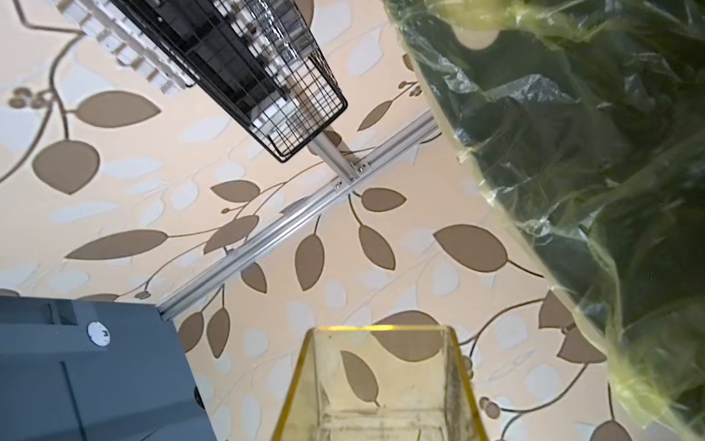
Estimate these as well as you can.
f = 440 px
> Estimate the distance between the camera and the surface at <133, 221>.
29.0 inches
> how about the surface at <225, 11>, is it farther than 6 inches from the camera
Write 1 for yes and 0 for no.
1
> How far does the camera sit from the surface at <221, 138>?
26.4 inches
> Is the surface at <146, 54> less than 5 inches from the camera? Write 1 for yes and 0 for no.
0
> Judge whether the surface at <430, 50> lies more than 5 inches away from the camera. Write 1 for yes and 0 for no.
1
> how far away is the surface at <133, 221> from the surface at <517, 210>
27.4 inches
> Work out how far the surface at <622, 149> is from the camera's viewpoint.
6.6 inches
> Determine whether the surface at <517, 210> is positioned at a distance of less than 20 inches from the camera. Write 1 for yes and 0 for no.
1
